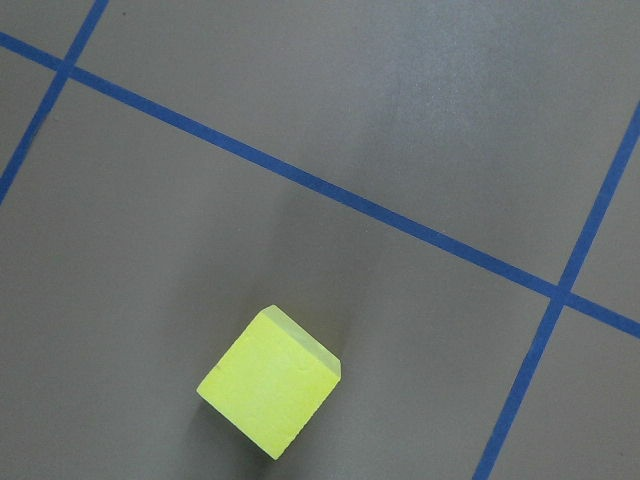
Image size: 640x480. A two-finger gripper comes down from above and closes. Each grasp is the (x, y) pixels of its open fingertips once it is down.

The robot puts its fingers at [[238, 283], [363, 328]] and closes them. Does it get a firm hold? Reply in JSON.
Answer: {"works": false, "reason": "slips"}

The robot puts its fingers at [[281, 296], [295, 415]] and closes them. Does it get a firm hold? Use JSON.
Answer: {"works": false, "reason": "finger_hits_object"}

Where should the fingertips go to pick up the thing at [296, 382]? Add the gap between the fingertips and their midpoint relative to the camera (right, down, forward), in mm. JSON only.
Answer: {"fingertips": [[225, 330], [324, 416]], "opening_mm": 84, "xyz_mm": [-29, 87, 296]}

